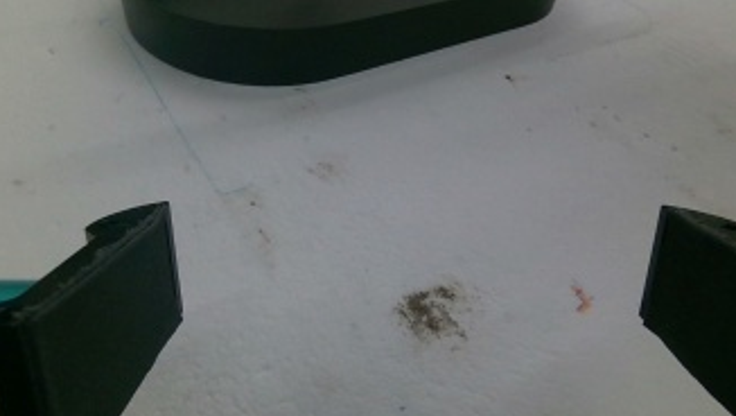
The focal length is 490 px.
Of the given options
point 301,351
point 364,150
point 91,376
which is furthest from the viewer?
point 364,150

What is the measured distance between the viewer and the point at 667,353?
163mm

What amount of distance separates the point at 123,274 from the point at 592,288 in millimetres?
157

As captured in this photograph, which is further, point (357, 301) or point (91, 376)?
point (357, 301)

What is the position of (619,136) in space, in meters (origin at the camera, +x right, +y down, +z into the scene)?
(0.123, -0.035, 0.240)

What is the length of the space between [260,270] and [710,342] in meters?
0.121

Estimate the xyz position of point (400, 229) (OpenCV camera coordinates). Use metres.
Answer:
(0.012, 0.008, 0.181)

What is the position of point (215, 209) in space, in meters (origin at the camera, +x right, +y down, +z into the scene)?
(-0.055, 0.000, 0.174)

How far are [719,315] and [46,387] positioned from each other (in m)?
0.094

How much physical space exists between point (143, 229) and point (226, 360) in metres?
0.072

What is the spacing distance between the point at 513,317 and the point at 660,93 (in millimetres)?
191

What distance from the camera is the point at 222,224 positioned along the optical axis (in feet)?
0.558

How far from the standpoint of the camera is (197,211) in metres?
0.172

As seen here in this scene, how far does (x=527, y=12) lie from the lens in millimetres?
300

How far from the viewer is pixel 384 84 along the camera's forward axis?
0.795 ft

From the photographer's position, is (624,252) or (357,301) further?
(624,252)

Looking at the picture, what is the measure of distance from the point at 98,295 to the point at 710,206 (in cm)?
23.9

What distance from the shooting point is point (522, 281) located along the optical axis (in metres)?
0.173

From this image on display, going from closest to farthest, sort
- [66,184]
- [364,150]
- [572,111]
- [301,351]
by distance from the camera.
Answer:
[301,351] < [66,184] < [364,150] < [572,111]

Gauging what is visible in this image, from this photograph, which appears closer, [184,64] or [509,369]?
[509,369]

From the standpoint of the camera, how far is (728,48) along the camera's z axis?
1.082 feet

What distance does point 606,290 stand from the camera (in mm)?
176

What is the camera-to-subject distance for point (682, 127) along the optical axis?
10.03 inches
